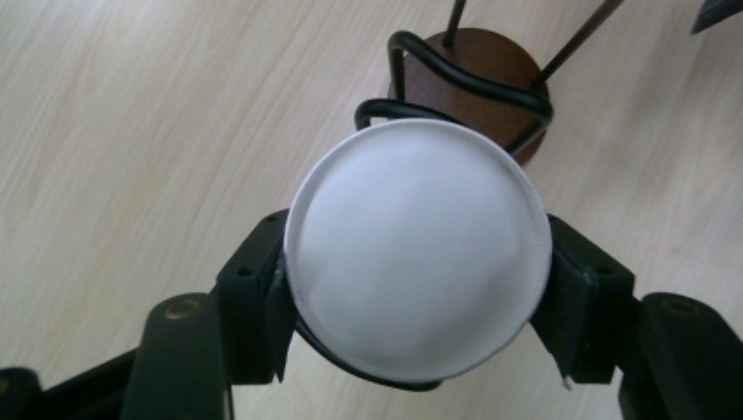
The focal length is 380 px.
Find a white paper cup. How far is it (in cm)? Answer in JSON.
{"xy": [419, 240], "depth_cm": 8.2}
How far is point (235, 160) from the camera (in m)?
0.267
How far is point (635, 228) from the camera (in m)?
0.248
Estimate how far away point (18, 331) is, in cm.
26.4
